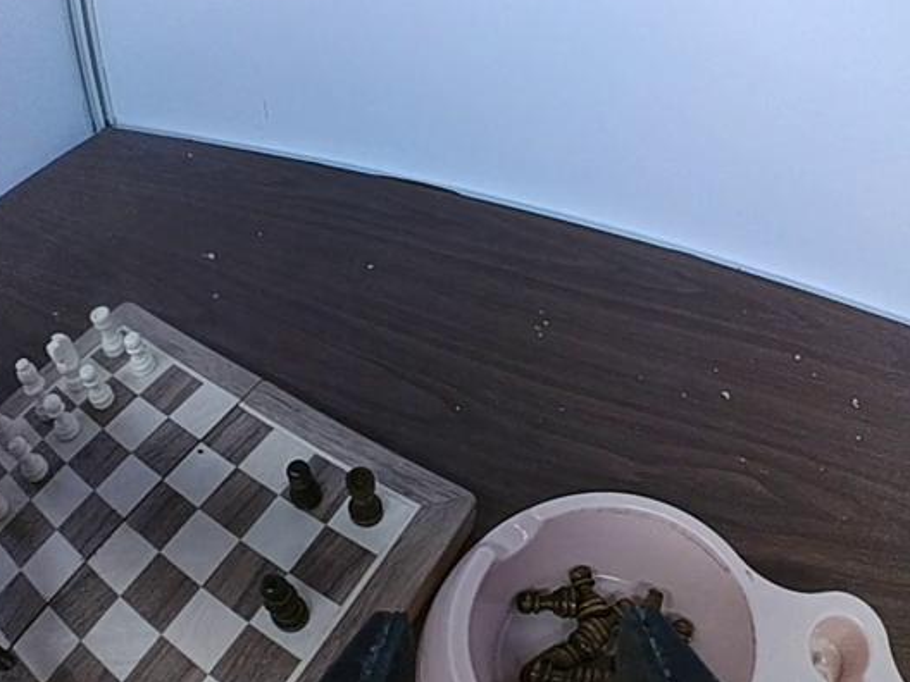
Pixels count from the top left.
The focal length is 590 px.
> From fingertips to the dark pawn at (x=288, y=610), what's the distance, in cm? Number only.
15.8
> how to center the jaws on the pink double bowl at (x=805, y=662)? left or right, up or down, how much
Use cm.
12.5 right / 12.3 down
> Quick one: is the checkered board at (x=121, y=572) leftward of the tool tip?
Yes
